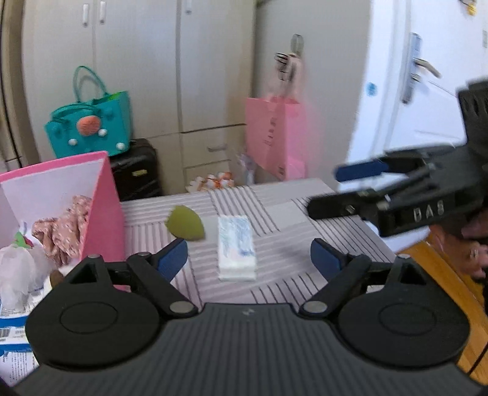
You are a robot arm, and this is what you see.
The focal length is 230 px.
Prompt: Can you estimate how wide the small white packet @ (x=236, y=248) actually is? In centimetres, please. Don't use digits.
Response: four centimetres

